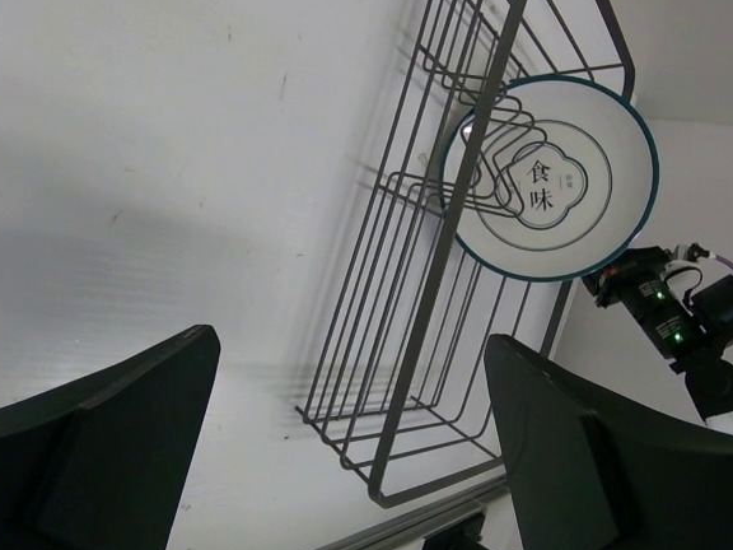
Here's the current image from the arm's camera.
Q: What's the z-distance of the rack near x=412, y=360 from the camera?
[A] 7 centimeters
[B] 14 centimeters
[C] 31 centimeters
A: [C]
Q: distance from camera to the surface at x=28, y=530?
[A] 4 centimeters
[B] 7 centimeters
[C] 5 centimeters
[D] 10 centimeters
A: [B]
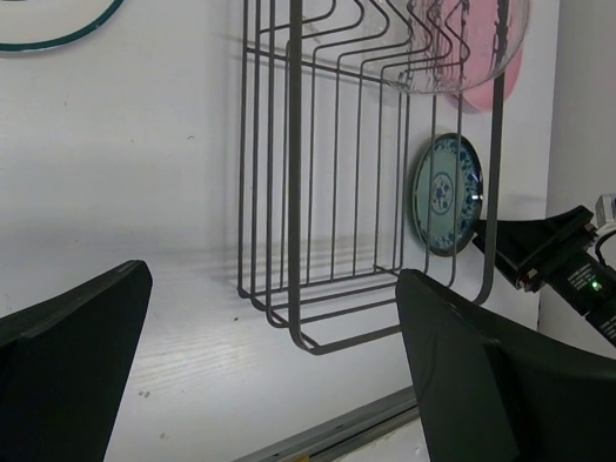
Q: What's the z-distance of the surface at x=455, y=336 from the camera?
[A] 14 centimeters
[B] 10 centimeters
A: [B]
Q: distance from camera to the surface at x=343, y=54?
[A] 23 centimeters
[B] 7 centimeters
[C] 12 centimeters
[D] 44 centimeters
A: [D]
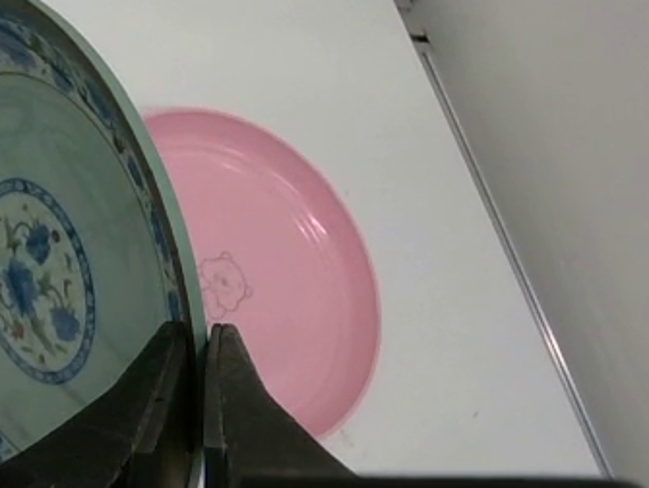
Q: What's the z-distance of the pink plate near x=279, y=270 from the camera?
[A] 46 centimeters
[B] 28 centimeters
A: [A]
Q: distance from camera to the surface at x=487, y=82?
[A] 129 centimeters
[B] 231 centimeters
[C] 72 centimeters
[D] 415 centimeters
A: [C]
